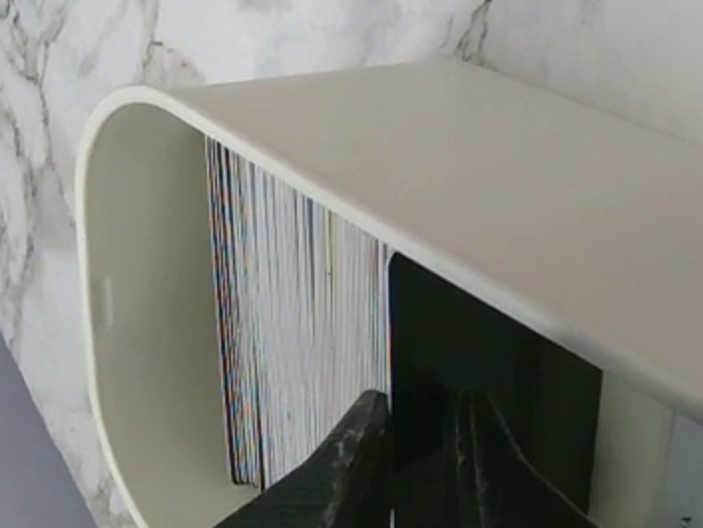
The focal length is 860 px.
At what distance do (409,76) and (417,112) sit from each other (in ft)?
0.076

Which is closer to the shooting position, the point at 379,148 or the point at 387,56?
the point at 379,148

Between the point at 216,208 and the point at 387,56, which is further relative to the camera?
the point at 387,56

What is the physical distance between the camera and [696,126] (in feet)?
0.511

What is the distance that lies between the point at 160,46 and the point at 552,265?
215mm

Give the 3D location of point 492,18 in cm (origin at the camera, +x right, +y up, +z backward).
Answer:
(3.1, 5.3, -18.5)

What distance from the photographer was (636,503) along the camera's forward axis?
0.173 metres

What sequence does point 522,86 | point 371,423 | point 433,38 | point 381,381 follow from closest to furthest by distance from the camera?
point 371,423 < point 381,381 < point 522,86 < point 433,38

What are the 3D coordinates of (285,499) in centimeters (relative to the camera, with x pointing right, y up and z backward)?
(-0.7, -2.6, -9.6)

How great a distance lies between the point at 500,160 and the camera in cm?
13.2

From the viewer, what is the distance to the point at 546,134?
146 mm

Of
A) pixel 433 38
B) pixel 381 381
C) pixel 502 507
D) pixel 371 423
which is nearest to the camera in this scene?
pixel 502 507

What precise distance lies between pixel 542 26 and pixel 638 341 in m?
0.106

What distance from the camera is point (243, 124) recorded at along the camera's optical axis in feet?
0.434

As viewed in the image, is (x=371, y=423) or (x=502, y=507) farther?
(x=371, y=423)

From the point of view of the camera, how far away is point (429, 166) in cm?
12.5

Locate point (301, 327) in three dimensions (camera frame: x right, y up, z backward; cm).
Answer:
(-0.9, -1.2, -16.1)

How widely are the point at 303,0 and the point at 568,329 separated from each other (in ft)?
0.536

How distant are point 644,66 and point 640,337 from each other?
9.0cm

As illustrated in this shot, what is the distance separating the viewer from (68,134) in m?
0.352

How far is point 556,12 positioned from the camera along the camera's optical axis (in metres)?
0.173

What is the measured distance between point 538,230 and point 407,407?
39 millimetres

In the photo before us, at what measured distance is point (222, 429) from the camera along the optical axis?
188 millimetres
